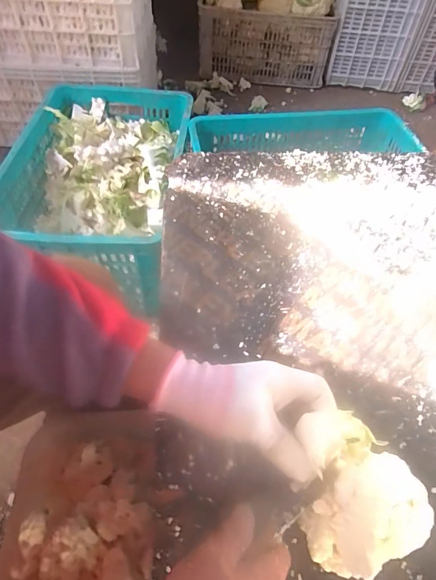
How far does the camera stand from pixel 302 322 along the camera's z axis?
487 millimetres

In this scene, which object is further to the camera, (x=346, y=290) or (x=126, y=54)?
(x=126, y=54)

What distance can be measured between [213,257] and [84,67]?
862 millimetres

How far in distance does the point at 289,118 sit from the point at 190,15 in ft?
3.33

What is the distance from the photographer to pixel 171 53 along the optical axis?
177.3 centimetres

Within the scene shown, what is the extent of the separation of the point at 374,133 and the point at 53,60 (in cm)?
89.7

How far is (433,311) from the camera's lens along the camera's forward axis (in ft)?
1.65

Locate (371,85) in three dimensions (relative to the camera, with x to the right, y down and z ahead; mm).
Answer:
(665, -894, 1608)

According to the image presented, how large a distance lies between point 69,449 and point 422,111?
169.9cm

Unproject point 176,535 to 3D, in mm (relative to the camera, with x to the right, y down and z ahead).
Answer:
(-35, 211, 373)

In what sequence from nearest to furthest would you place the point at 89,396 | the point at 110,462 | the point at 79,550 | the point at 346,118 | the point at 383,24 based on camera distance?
the point at 89,396 → the point at 79,550 → the point at 110,462 → the point at 346,118 → the point at 383,24

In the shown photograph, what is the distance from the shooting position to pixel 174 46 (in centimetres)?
173.8

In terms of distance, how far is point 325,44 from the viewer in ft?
4.86

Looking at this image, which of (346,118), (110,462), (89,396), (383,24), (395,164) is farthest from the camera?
(383,24)

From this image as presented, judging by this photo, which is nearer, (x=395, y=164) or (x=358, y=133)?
(x=395, y=164)

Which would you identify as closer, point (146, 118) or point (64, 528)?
point (64, 528)

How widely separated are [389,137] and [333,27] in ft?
2.47

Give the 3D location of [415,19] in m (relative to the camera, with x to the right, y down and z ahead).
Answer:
(0.741, -1.024, 1.371)

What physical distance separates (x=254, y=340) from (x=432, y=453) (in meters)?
0.21

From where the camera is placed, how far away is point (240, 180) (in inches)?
25.65

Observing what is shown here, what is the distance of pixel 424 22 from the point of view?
137.5 cm

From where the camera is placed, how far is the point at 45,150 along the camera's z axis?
37.23 inches

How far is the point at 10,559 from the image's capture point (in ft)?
1.41
